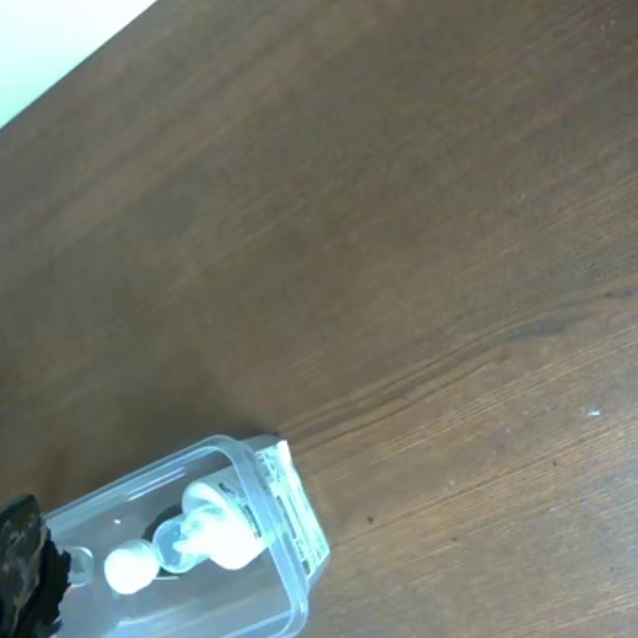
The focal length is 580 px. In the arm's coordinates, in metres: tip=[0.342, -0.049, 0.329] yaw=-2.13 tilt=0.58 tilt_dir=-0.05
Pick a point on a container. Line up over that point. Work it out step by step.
Container: pixel (210, 601)
Spot straight below the gripper: (464, 395)
Gap right in the picture ≈ -0.207 m
Gap up in the picture ≈ -0.178 m
Picture right, in the arm's axes = (cos(yaw), sin(yaw)) = (cos(-2.13), sin(-2.13)) = (-0.531, -0.848)
Picture up, in the arm's axes = (-sin(yaw), cos(yaw)) = (0.848, -0.531)
Move = gap right × picture right + gap up × picture up = -0.207 × (-0.531, -0.848) + (-0.178) × (0.848, -0.531) = (-0.041, 0.270) m
Target = tip + move = (0.342, -0.049) + (-0.041, 0.270) = (0.301, 0.221) m
Distance to move = √((-0.041)² + 0.270²) = 0.273 m
Lined up before moving (within 0.02 m)? 0.273 ≥ 0.02, so no
